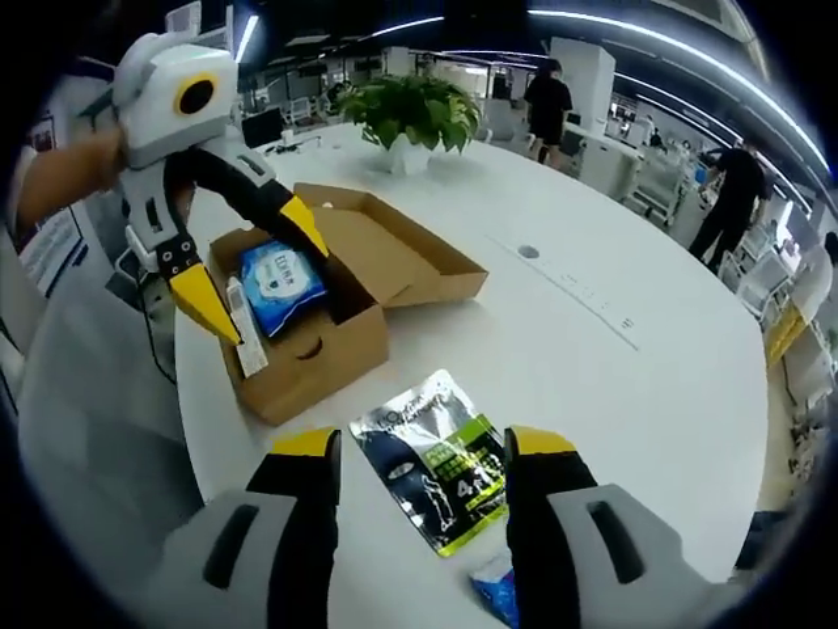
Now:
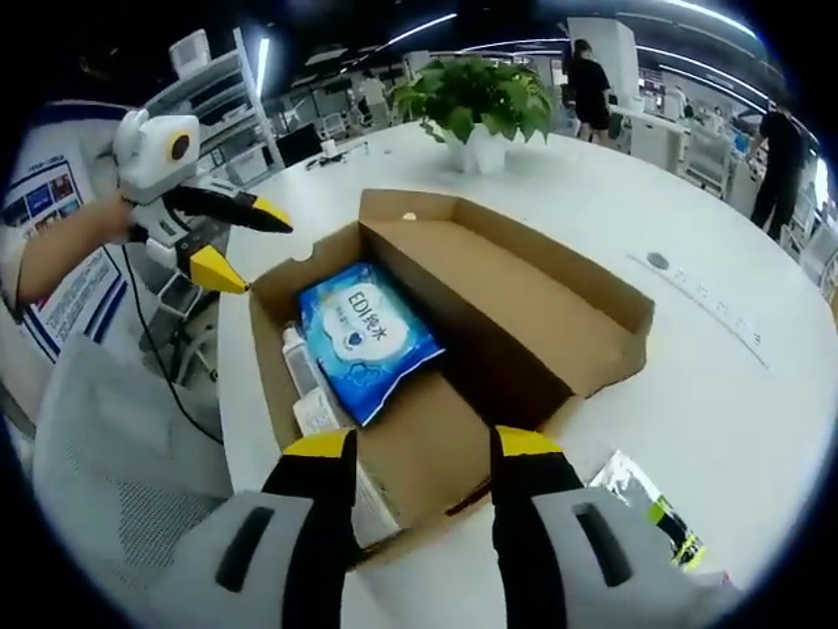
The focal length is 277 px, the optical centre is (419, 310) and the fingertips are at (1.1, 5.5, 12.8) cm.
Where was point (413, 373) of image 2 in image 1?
[305, 305]
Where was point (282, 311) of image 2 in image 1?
[229, 264]
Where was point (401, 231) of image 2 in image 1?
[318, 215]
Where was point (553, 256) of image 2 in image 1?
[408, 230]
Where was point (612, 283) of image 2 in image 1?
[440, 245]
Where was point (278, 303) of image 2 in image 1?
[227, 259]
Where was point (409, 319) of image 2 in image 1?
[309, 273]
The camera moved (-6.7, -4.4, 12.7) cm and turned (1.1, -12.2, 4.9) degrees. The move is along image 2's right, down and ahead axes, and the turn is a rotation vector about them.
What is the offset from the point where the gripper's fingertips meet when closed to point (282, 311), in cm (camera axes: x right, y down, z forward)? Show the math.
In image 1: (229, 264)
Lens distortion: too large to triangulate
Depth ~ 30.3 cm
Right of the camera ~ -16.5 cm
Down from the camera ~ 0.1 cm
From the fingertips = (right, down, depth) - fingertips = (-16.5, 0.1, 30.3) - (1.1, 5.5, 12.8) = (-17.6, -5.4, 17.5) cm
Between the fingers? no
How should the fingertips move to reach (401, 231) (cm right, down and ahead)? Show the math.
In image 1: (318, 215)
Lens distortion: too large to triangulate
Depth ~ 31.5 cm
Right of the camera ~ -2.2 cm
Down from the camera ~ -9.3 cm
From the fingertips = (right, down, depth) - fingertips = (-2.2, -9.3, 31.5) - (1.1, 5.5, 12.8) = (-3.3, -14.8, 18.7) cm
Between the fingers? no
